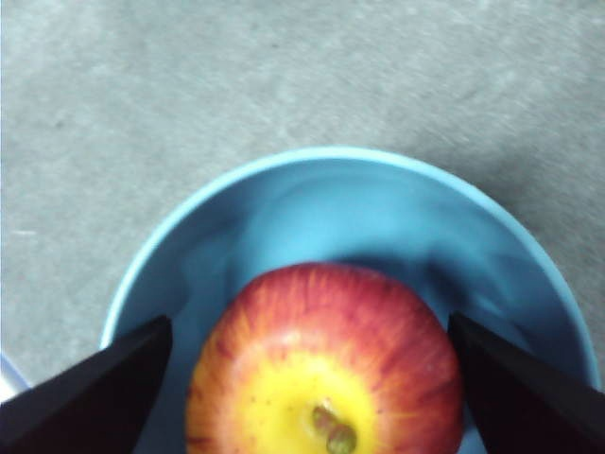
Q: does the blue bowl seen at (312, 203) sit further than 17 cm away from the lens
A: Nope.
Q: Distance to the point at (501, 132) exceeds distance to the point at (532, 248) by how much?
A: Approximately 6 cm.
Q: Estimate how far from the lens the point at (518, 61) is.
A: Approximately 16 cm.
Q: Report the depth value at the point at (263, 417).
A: Approximately 9 cm.
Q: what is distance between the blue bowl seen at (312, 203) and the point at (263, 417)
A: Approximately 6 cm.
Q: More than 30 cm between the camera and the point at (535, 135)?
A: Nope.
